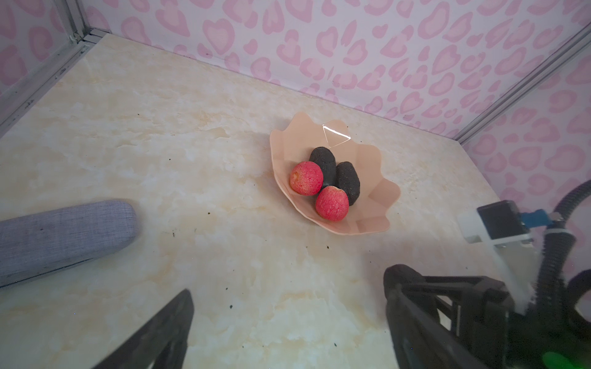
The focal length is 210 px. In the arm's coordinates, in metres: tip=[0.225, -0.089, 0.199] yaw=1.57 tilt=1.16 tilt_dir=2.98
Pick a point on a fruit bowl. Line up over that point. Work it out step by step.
Fruit bowl: pixel (294, 142)
Spot straight below the gripper: (229, 337)
Offset right in the picture ≈ 0.072 m
Offset up in the picture ≈ 0.290 m
Picture right, in the arm's axes = (cos(yaw), sin(yaw)) = (cos(1.57), sin(1.57)) = (0.001, 1.000)
Picture up, in the arm's axes = (-sin(yaw), cos(yaw)) = (-1.000, 0.001)
Move = offset right · picture right + offset up · picture up = 0.072 · (0.001, 1.000) + 0.290 · (-1.000, 0.001) = (-0.290, 0.072) m
New position = tip + move = (0.225, -0.089) + (-0.290, 0.072) = (-0.065, -0.017) m
Distance to move = √((-0.290)² + 0.072²) = 0.299 m
Lined up to begin with (within 0.02 m)? 0.299 ≥ 0.02, so no
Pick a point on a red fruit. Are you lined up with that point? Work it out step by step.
Red fruit: pixel (306, 177)
Spot straight below the gripper: (229, 337)
Offset right in the picture ≈ 0.079 m
Offset up in the picture ≈ 0.190 m
Picture right, in the arm's axes = (cos(yaw), sin(yaw)) = (cos(1.57), sin(1.57)) = (0.001, 1.000)
Picture up, in the arm's axes = (-sin(yaw), cos(yaw)) = (-1.000, 0.001)
Move = offset right · picture right + offset up · picture up = 0.079 · (0.001, 1.000) + 0.190 · (-1.000, 0.001) = (-0.190, 0.079) m
New position = tip + move = (0.225, -0.089) + (-0.190, 0.079) = (0.035, -0.010) m
Distance to move = √((-0.190)² + 0.079²) = 0.206 m
Lined up (within 0.02 m)? 0.206 ≥ 0.02, so no
